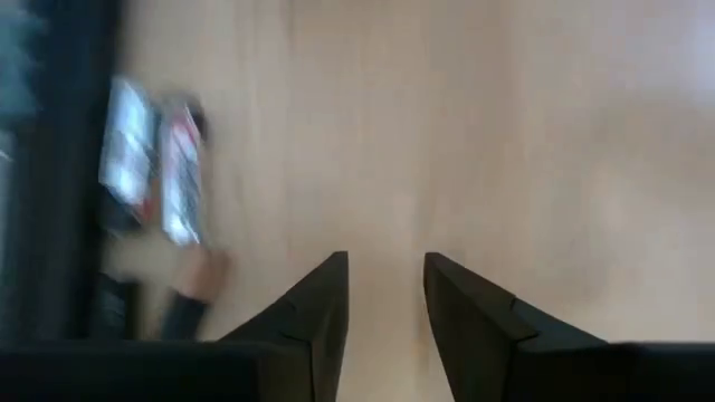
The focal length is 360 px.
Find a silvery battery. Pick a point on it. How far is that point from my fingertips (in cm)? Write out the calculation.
Where the fingertips would meet: pixel (394, 268), depth ≈ 11.0 cm
Silvery battery: pixel (182, 116), depth ≈ 12.8 cm
Ahead = object depth − fingertip depth = 12.8 − 11.0 = 1.8 cm
Right of the fingertips ≈ -7.3 cm
Down from the fingertips ≈ -5.0 cm
Total distance = √(ahead² + right² + down²) = √(1.8² + (-7.3)² + (-5.0)²) = 9.0 cm
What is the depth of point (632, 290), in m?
0.148
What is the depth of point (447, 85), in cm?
15.2
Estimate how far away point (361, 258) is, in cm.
13.9
